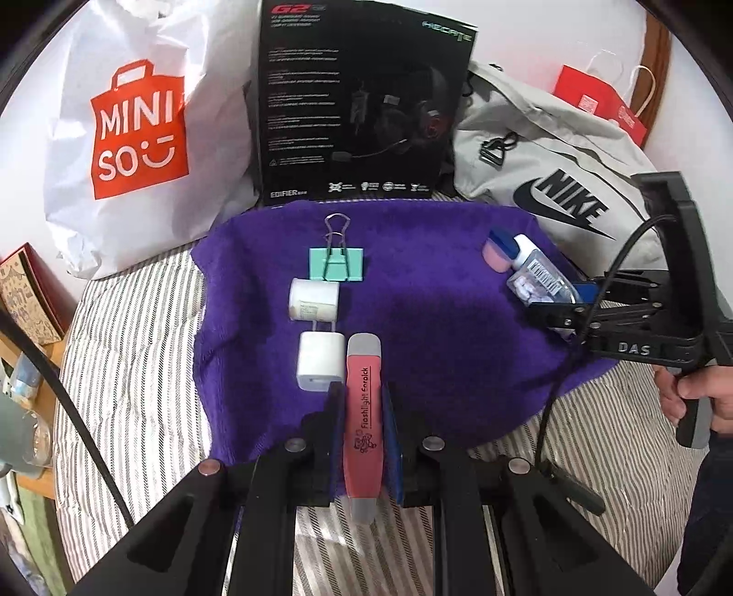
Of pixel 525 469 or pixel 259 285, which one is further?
pixel 259 285

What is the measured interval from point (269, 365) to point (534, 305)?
0.663 feet

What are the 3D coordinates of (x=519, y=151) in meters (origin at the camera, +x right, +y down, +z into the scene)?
(0.188, -0.198, 0.254)

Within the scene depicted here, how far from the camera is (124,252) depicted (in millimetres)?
184

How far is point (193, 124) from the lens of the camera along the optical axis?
136 millimetres

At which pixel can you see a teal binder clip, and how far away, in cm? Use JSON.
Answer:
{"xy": [337, 265], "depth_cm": 21.6}

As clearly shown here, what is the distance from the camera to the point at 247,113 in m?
0.188

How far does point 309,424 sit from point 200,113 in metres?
0.209

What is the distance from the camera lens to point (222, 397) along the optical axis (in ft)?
0.419

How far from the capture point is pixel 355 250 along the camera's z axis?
0.214 m

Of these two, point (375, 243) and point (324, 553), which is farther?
point (375, 243)

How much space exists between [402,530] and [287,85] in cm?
34.3

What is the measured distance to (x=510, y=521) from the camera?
0.048 metres

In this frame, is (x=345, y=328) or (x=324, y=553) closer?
(x=324, y=553)

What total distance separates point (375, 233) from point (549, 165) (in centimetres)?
23.0

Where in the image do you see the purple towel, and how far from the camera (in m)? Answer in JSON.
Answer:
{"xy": [435, 321], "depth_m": 0.211}

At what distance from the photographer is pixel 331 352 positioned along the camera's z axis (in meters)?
0.158

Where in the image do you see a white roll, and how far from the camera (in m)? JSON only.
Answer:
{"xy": [314, 300], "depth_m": 0.179}

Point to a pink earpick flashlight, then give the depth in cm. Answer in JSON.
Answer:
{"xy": [364, 413], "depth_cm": 10.8}

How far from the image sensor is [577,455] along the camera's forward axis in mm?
157

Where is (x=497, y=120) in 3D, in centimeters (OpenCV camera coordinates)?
(15.5, -22.7, 23.7)

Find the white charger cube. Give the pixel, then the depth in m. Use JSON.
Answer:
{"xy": [320, 361], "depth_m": 0.154}
